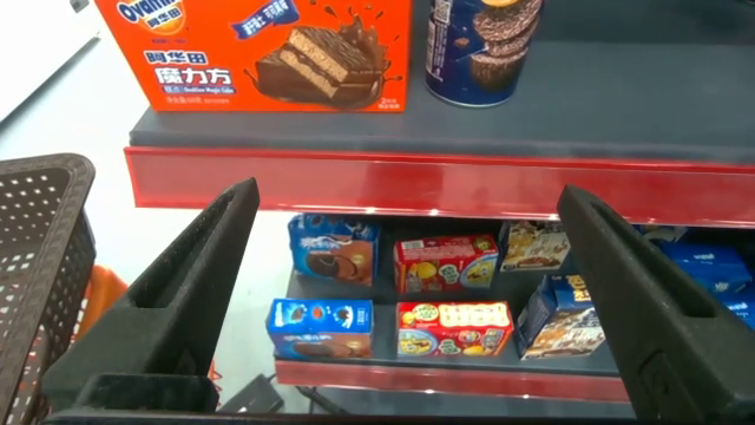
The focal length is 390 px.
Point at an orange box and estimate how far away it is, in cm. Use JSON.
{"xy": [227, 54], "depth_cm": 22.9}
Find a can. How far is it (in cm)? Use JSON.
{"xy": [480, 30], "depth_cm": 22.1}
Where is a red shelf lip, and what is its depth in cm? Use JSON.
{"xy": [664, 193], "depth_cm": 23.3}
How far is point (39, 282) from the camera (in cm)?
24.4
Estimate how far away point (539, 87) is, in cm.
27.5
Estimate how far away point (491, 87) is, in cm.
24.8
